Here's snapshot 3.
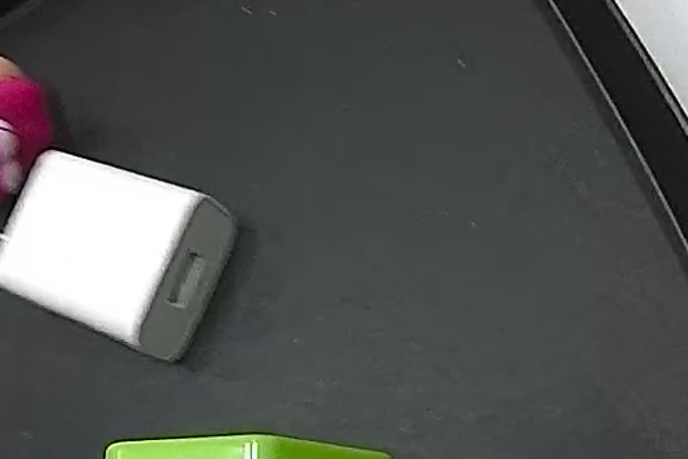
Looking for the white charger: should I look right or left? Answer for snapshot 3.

Left

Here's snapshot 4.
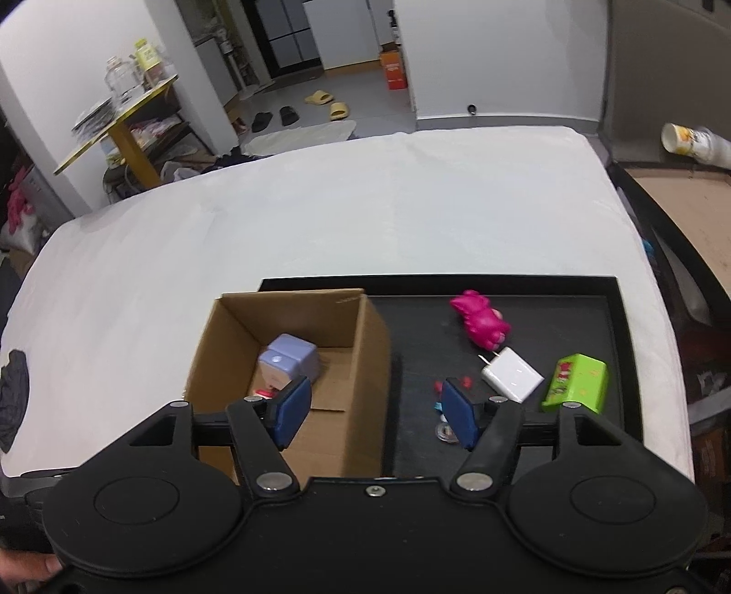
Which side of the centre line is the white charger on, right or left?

Right

